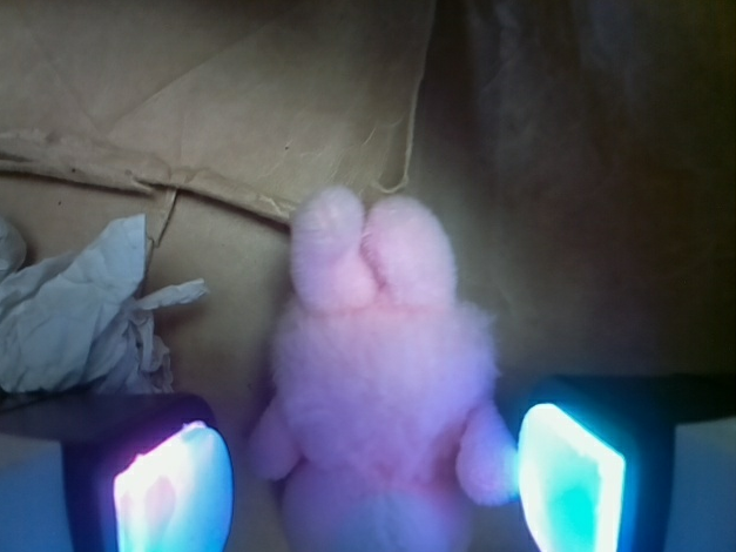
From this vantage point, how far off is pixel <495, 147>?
About 9.9 centimetres.

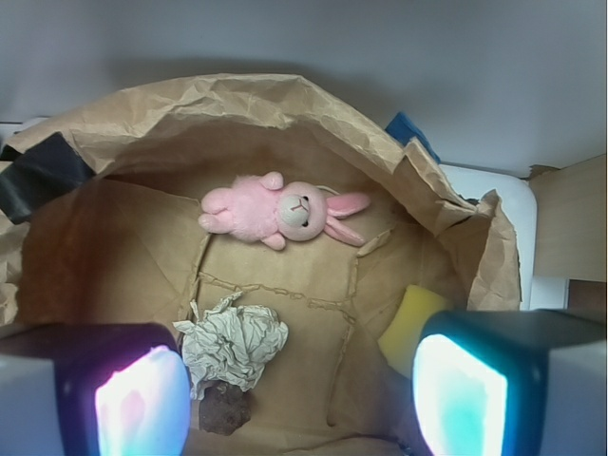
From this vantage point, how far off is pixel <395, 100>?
About 16.9 centimetres.

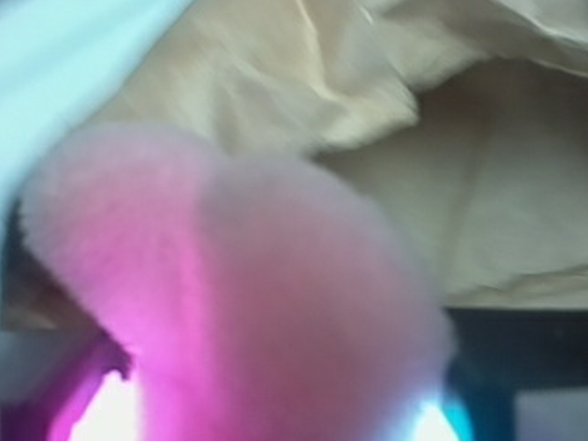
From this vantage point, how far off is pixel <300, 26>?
About 11.0 centimetres.

